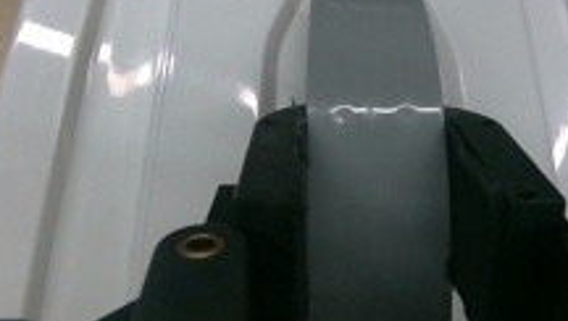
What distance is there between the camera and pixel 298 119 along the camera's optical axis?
100 mm

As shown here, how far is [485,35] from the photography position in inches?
8.03

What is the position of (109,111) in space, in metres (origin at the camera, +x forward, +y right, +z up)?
(0.180, -0.054, 0.015)

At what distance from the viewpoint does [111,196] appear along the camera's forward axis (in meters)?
0.172

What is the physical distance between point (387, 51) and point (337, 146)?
0.030m

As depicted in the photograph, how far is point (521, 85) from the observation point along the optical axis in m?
0.198

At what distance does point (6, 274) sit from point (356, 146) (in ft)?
0.298

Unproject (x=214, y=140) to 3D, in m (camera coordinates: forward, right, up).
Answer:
(0.182, -0.022, 0.007)

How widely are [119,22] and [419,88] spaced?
120mm

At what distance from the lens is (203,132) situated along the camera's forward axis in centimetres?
18.2

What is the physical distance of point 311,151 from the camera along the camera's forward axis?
0.318ft

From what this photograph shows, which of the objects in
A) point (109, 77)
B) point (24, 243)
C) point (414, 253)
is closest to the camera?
point (414, 253)

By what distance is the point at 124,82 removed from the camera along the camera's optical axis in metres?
0.184

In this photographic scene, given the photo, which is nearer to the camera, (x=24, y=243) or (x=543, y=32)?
(x=24, y=243)

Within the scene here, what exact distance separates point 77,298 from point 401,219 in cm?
10.0

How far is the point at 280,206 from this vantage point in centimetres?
7.4

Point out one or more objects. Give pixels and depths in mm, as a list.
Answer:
- grey handle (369, 48): 116 mm
- lid (122, 64): 186 mm

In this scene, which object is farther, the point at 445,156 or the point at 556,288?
the point at 445,156
